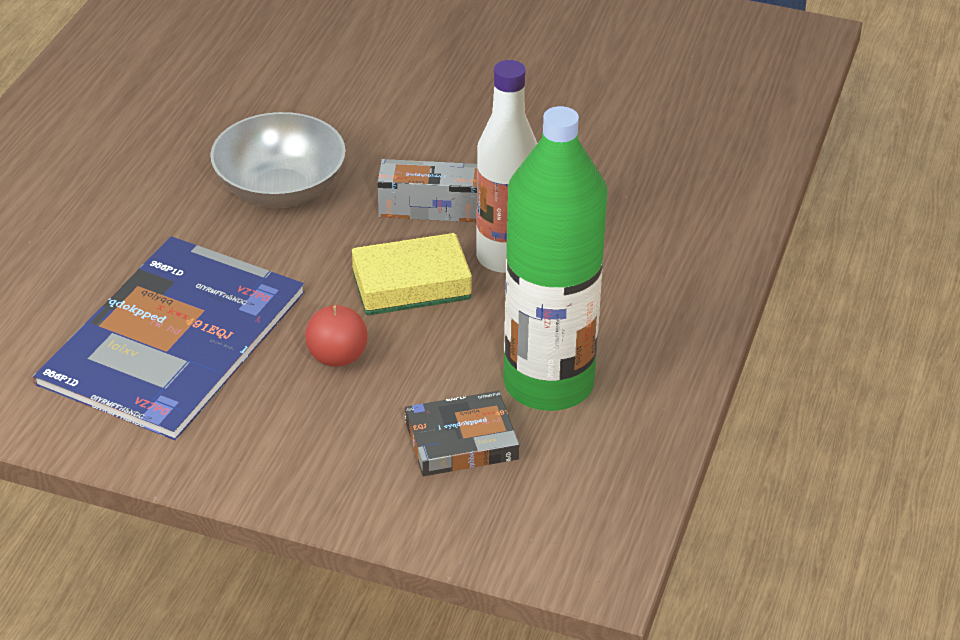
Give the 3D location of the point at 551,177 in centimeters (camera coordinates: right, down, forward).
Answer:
(6.2, -12.3, 167.0)

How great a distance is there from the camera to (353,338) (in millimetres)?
1845

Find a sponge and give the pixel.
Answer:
[411,274]

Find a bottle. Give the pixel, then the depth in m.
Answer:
(554, 269), 1.717 m

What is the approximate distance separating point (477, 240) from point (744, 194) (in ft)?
1.009

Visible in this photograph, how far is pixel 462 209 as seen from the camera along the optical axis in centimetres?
203.1

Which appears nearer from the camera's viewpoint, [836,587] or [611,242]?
[611,242]

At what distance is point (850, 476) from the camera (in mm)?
2872

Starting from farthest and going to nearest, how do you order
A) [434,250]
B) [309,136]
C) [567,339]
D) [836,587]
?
1. [836,587]
2. [309,136]
3. [434,250]
4. [567,339]

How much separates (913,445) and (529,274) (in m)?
1.357

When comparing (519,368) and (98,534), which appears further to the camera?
(98,534)

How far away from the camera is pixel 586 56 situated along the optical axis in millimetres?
2271

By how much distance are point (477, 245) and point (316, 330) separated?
22.6cm

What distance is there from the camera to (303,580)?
8.906 ft

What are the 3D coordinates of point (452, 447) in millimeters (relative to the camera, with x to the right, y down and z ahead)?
(-25, 116, 1768)

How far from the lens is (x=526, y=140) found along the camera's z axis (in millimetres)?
1888

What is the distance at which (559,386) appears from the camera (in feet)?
5.953

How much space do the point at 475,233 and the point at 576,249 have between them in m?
0.337

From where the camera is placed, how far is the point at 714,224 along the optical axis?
80.44 inches
